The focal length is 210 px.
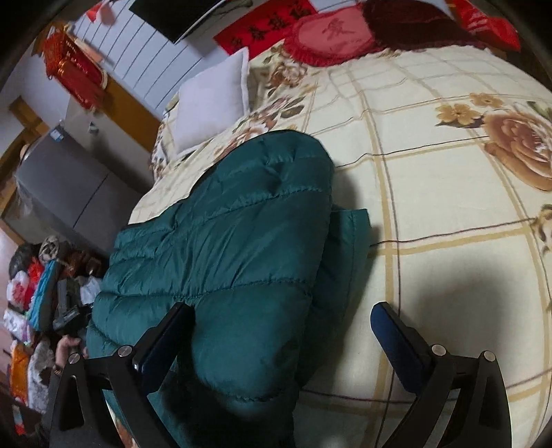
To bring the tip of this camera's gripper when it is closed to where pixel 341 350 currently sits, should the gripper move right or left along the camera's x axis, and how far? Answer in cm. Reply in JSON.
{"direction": "right", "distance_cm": 3.7}

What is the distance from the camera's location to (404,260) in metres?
0.116

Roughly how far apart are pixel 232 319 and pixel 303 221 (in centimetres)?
5.8

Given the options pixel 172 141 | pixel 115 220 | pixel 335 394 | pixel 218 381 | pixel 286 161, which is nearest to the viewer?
pixel 218 381

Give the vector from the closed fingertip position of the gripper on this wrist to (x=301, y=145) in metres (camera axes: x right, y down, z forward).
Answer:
(0.017, -0.112, 0.021)

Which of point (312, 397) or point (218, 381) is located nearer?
point (218, 381)

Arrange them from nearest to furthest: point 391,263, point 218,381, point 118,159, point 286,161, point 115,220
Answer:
point 218,381 < point 391,263 < point 286,161 < point 115,220 < point 118,159

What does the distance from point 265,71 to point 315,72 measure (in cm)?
22.2

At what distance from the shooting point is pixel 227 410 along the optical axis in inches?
2.72

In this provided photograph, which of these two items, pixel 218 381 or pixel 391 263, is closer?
pixel 218 381

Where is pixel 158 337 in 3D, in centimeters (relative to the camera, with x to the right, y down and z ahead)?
(-5.0, 3.9, 7.4)

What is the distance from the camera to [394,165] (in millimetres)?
157

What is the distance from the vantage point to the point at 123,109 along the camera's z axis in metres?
0.951

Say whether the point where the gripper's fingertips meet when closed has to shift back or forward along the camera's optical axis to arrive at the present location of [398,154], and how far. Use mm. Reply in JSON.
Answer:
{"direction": "forward", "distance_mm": 30}

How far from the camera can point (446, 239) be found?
0.103 meters

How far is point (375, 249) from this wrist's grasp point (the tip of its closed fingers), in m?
0.073

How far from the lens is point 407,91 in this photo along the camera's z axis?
0.201 meters

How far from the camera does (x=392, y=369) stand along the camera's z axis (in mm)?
88

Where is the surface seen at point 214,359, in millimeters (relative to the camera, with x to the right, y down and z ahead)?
(-27, 49, 79)

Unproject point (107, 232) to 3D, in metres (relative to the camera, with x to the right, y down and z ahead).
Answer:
(-1.185, -0.088, 1.139)

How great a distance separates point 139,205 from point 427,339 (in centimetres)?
101.1

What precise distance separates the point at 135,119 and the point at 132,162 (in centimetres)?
50.3

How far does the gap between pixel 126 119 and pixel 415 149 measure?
5.522ft

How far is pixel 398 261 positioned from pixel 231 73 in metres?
0.849

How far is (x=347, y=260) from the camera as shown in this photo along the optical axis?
0.378 feet

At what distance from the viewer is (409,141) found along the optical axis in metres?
0.159

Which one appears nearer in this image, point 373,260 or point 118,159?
point 373,260
